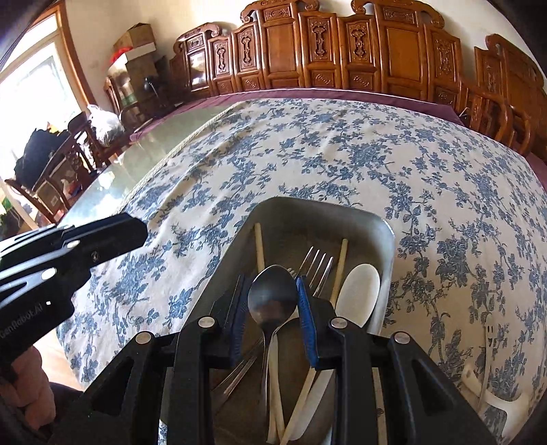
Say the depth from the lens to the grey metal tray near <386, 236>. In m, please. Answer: 0.150 m
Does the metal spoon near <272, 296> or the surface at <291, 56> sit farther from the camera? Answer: the surface at <291, 56>
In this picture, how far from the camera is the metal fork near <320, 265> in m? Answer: 0.195 m
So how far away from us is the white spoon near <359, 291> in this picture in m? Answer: 0.155 m
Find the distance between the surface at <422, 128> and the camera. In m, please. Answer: 0.340 m
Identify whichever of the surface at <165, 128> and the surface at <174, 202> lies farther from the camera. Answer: the surface at <165, 128>
